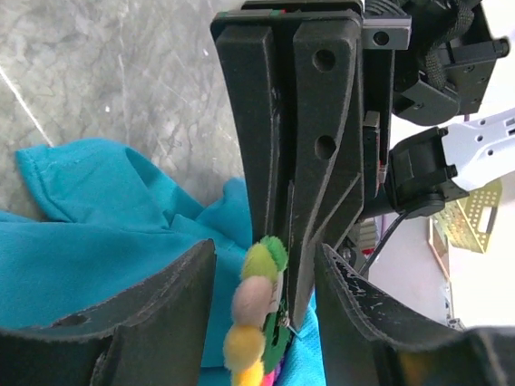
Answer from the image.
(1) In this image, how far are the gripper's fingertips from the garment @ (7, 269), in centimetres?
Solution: Approx. 10.3 centimetres
